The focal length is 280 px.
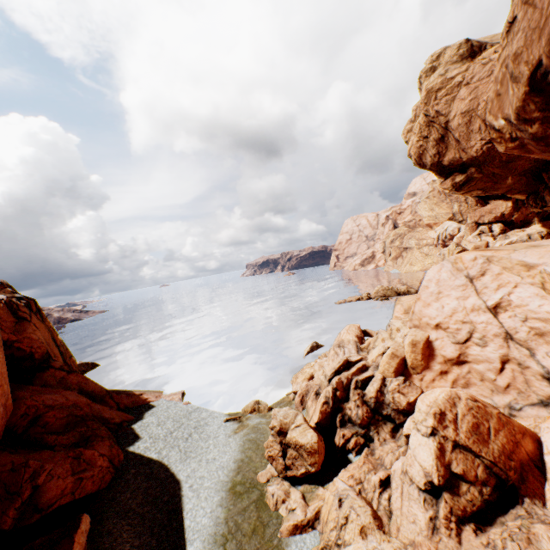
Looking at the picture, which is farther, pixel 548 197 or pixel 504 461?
pixel 548 197

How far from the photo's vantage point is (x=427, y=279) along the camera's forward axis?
15531mm

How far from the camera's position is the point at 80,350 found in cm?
6100

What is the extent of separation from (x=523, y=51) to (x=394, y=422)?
1710 centimetres

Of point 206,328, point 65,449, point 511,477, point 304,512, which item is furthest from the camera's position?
point 206,328

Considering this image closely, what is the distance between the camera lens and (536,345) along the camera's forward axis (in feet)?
38.1

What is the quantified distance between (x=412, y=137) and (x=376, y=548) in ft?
163

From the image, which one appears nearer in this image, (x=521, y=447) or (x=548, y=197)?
(x=521, y=447)

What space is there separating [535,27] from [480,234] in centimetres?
7143

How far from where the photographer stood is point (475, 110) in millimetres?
32781

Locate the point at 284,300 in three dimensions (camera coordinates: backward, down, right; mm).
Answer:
(-78375, 7225, 2817)

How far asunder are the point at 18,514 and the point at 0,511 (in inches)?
26.7

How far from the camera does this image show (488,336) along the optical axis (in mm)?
13125

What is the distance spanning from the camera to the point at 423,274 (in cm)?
7950

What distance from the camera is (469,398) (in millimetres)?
10141

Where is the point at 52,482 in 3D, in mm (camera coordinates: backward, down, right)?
(-12992, 9805, -10495)

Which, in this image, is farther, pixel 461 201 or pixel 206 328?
pixel 461 201

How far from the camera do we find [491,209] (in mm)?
67500

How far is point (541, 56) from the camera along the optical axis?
845 centimetres

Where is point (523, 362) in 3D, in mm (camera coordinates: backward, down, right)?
(-12102, 3838, 10948)

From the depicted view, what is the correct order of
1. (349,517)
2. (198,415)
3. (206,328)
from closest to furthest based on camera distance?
(349,517) < (198,415) < (206,328)

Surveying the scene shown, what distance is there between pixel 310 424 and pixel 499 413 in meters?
10.3

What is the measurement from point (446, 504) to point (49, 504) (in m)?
16.4
